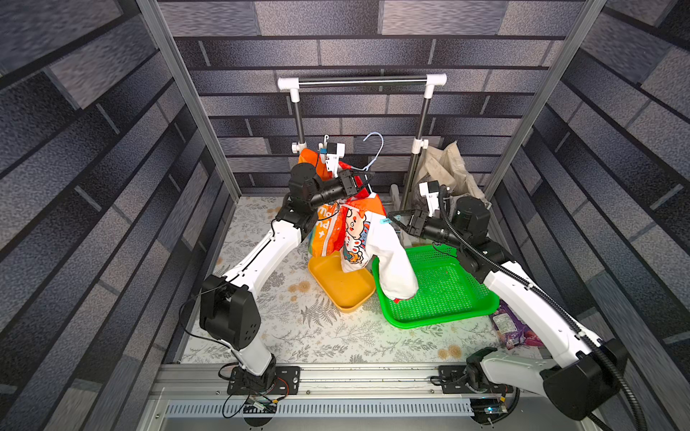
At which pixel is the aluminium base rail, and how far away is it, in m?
(401, 397), 0.732 m
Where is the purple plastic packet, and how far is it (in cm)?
(514, 334), 79.9 cm
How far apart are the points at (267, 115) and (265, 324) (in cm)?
74.1
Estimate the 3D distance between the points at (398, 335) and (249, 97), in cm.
95.0
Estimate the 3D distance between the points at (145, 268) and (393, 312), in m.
0.75
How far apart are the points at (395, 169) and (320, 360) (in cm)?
79.9
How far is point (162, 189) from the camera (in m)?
0.77
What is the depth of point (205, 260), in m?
1.01
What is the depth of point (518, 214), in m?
1.05
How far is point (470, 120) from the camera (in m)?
0.99
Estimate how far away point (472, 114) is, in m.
0.97
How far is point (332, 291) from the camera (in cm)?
94.3
